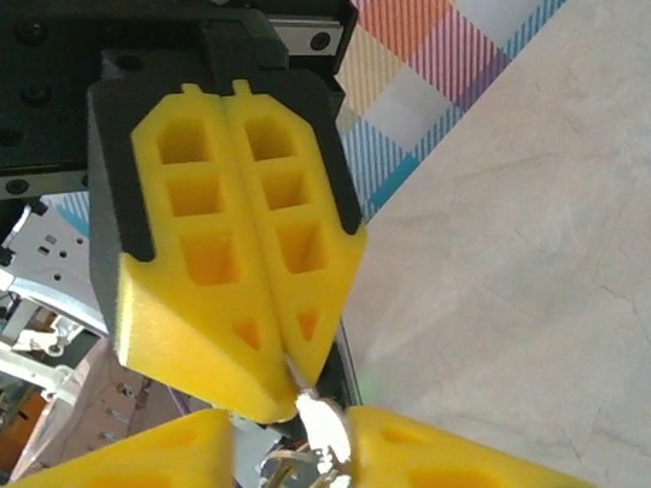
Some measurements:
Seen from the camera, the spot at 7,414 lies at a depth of 290.3 cm.
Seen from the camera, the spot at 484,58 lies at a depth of 72.6 cm.
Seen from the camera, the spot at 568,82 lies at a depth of 54.7 cm.
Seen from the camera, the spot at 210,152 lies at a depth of 10.6 cm.
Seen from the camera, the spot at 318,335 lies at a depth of 10.5 cm.
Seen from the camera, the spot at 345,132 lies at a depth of 74.9 cm.
